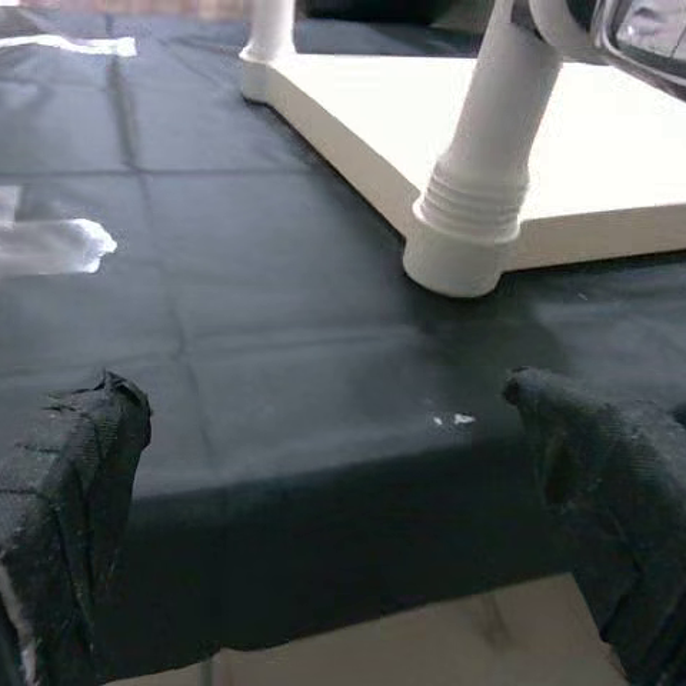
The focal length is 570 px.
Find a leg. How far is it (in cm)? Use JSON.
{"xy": [270, 43], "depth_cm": 52.9}
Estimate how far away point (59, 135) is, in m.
0.440
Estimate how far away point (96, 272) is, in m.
0.300
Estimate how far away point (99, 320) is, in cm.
26.9
